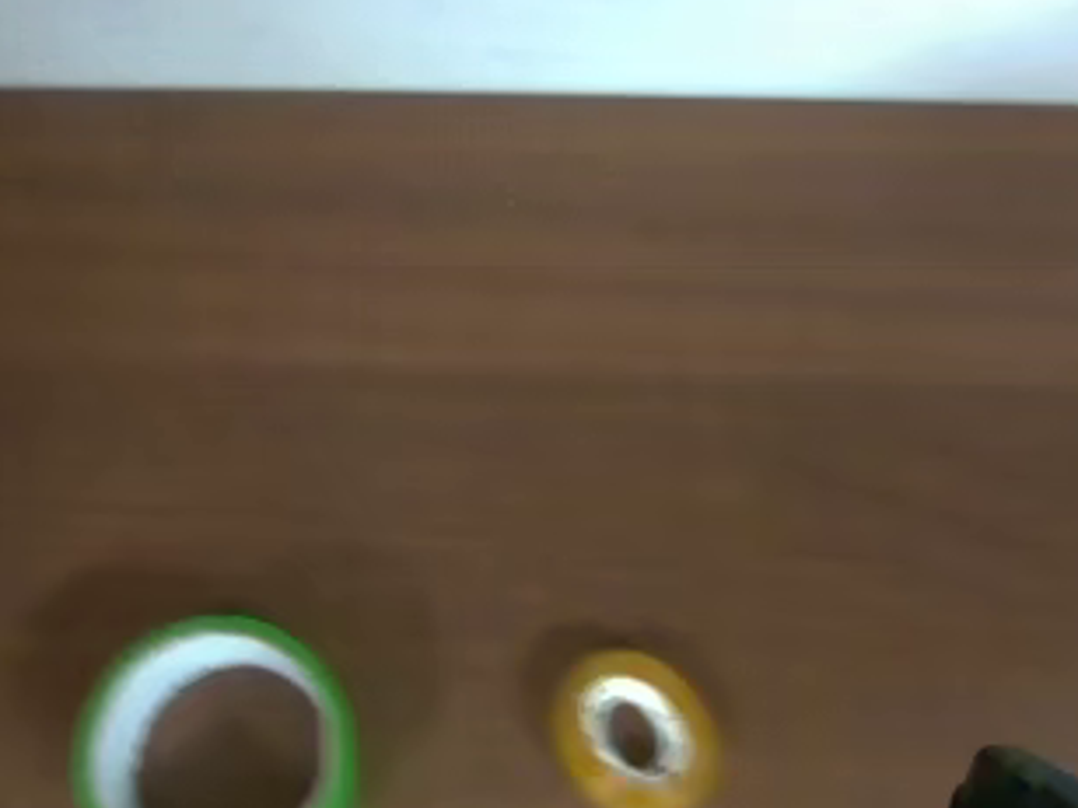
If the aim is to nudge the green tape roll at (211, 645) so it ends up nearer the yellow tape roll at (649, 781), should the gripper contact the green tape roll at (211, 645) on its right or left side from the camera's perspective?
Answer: left
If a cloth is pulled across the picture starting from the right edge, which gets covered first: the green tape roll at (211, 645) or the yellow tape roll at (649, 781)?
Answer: the yellow tape roll
